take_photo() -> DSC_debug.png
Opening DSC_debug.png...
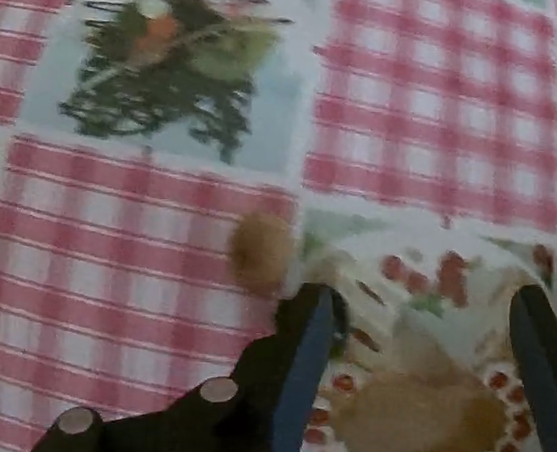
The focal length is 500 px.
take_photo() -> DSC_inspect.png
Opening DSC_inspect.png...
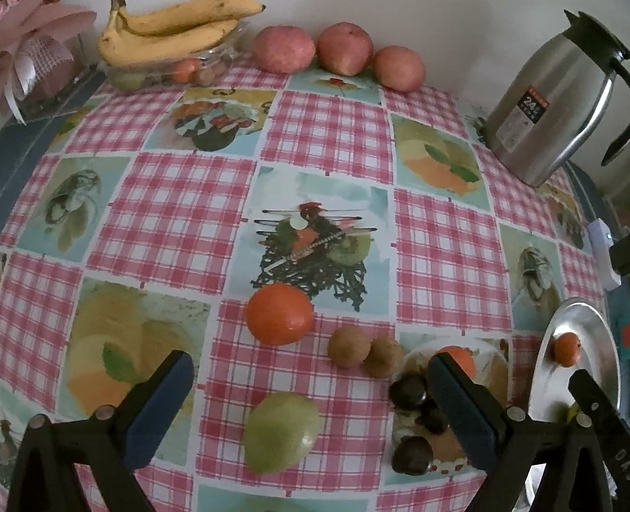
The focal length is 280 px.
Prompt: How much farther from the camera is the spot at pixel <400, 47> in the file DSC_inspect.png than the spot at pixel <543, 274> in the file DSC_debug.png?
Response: 9.3cm.

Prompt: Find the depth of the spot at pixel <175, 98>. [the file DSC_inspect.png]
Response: Approximately 26.1cm.

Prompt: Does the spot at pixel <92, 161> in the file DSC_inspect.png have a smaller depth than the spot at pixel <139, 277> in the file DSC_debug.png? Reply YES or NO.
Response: NO.

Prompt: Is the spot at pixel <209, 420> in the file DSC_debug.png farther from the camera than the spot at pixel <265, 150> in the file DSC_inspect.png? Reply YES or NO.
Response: NO.

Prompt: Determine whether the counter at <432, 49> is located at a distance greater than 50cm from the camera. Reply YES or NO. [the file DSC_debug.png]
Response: NO.

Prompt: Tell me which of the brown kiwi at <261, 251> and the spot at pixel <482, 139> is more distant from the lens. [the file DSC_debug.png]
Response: The spot at pixel <482, 139>.

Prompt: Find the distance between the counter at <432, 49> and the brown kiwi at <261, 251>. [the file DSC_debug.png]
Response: Approximately 12.4cm.

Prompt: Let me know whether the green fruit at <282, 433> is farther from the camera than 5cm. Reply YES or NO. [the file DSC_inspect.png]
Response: YES.

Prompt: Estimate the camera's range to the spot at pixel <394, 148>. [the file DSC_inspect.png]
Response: Approximately 26.5cm.

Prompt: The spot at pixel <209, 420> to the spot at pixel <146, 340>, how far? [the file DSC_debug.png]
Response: Approximately 10.3cm.

